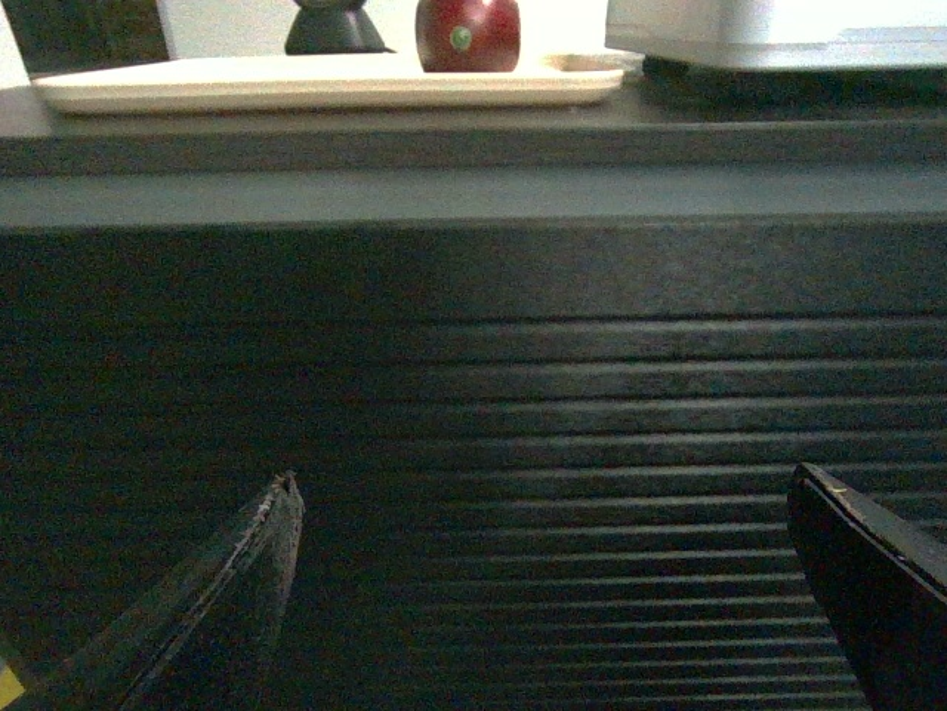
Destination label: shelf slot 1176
1. What move in the plane normal to the approach direction makes the tool tip face the scale at (784, 33) head-on in inches? Answer in a sentence.
You point straight at the scale at (784, 33) after moving 4.7 inches to the right and 2.6 inches up.
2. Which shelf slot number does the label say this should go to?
The label says it should go to shelf slot 1176.
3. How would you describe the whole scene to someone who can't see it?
Two dark gripper fingers reach in from the lower left and right in front of a dark area with horizontal ridges. Above it, a pale tray sits on a dark surface with a glossy red, apple-like object that has a small green sticker. A dark object with a flared base stands behind the tray on the left, and part of a white, boxy object is visible on the right.
4. For the fingers to point straight at the point at (469, 33), how much horizontal and vertical travel is needed in inches? Answer in a sentence.
For a straight-on approach to the point at (469, 33), shift the end effector 0.6 inches to the left and 2.4 inches up.
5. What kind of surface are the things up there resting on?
They are on a dark, flat surface with a ridged dark area in front of it.
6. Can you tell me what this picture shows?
It shows a low view of a dark surface holding a pale tray with a shiny red, apple-like object, with two dark gripper fingers in the foreground.
7. From the fingertips, how far forward (along the gripper axis) is the scale at (784, 33) in inches? Answer in a sentence.
The gripper's remaining advance to be level with the scale at (784, 33) is 8.4 inches.
8. How much reach is still needed along the approach axis to get level with the point at (469, 33) in inches? Answer in a sentence.
Along the tool axis, the point at (469, 33) sits beyond the tool tip by 13.7 inches.
